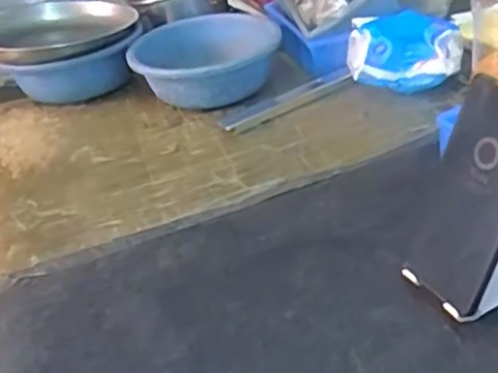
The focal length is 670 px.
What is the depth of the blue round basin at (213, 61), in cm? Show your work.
Opposite edges: (127, 64), (281, 35)
Actual span ≈ 20.9 cm
Apparent span = √((281 − 127)² + (64 − 35)²) = 157 px
Depth = focal length × actual span / apparent span = 670 × 20.9 / 157 = 89.2 cm
